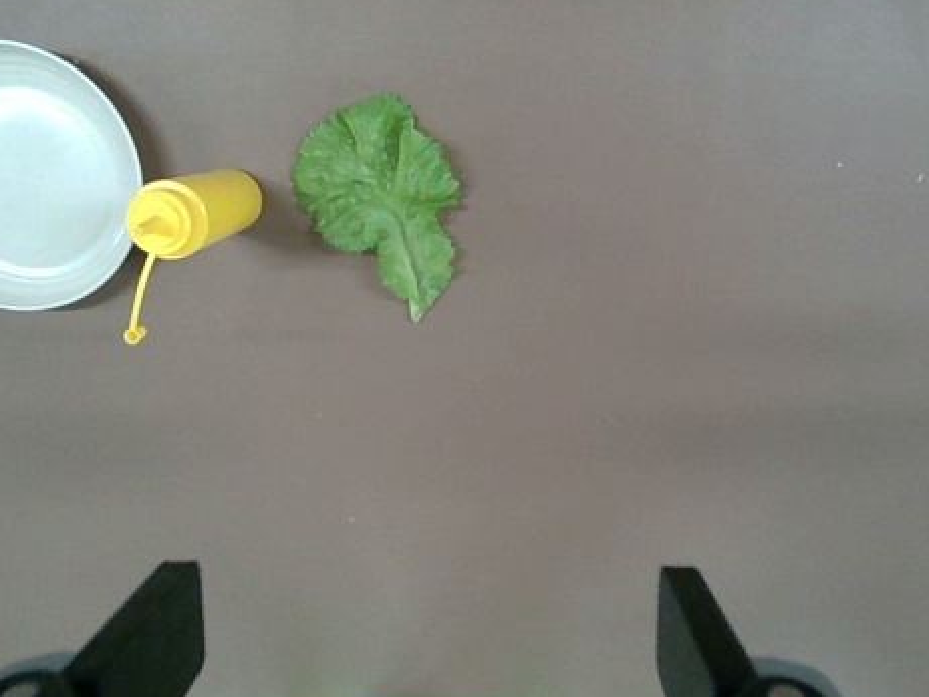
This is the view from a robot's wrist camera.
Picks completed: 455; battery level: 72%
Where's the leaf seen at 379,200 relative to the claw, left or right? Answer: Left
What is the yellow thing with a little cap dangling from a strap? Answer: A squeeze bottle
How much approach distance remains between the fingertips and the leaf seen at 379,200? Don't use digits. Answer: Four hundred thirty-five millimetres
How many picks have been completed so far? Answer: 455 picks have been completed.
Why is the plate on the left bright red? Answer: The plate on the left is actually white, not red.
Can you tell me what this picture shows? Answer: A green leaf, a yellow squeeze bottle and part of a white plate lie on a plain brownish-grey surface, with two dark gripper fingers at the bottom edge.
